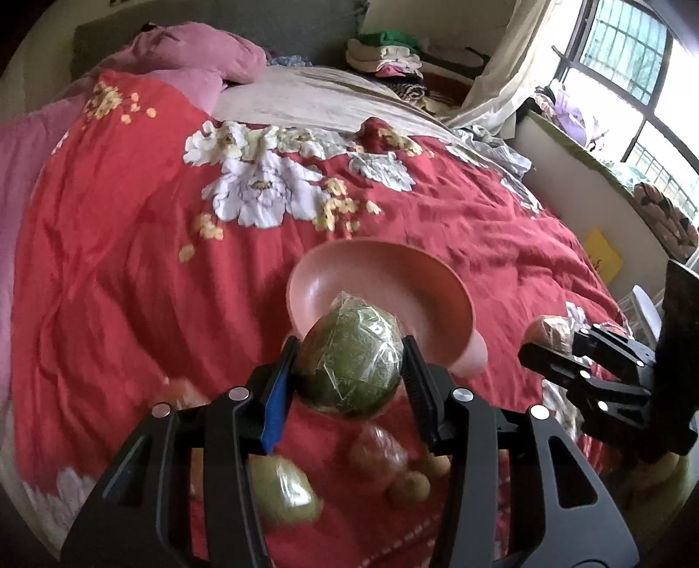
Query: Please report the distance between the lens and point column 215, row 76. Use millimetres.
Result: Depth: 529 mm.
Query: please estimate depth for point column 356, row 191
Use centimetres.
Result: About 31.6 cm from the camera.
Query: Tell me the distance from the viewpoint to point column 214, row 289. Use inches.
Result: About 7.4 in.
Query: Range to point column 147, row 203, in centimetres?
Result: That's 23.9 cm.
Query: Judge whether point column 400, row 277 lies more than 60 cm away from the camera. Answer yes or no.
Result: No
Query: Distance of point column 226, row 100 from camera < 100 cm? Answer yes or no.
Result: Yes
